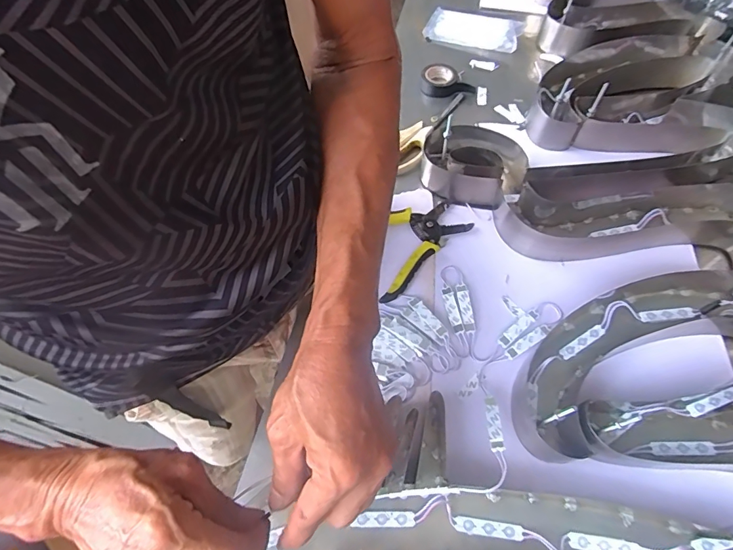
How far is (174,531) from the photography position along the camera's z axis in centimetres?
24.1

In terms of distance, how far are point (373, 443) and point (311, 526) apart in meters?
0.067

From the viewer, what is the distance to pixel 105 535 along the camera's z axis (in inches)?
9.77

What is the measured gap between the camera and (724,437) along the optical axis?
1.389 feet

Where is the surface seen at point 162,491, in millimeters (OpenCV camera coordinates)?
(-121, 128, 258)

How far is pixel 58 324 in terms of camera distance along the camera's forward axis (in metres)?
0.261

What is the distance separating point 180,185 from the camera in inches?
9.67

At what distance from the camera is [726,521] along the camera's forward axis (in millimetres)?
389

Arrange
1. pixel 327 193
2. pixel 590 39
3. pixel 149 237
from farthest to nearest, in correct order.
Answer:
pixel 590 39 > pixel 327 193 > pixel 149 237

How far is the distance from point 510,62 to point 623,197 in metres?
0.314

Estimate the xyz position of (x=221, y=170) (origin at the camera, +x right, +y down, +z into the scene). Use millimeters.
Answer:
(-87, -63, 262)

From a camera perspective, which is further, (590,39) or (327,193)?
(590,39)

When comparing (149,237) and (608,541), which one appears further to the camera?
(608,541)

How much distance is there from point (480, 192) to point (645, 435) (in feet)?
1.049

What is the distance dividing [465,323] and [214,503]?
1.008 ft

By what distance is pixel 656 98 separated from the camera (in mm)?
641

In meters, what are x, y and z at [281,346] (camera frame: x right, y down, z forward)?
(-0.103, 0.088, 0.532)

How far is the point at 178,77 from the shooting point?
7.83 inches

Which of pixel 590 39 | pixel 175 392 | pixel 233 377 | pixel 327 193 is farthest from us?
pixel 590 39

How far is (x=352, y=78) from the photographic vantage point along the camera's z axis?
330 mm

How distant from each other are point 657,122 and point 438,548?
635 mm

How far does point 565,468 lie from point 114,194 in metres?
0.435

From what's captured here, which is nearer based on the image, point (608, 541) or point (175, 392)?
point (608, 541)
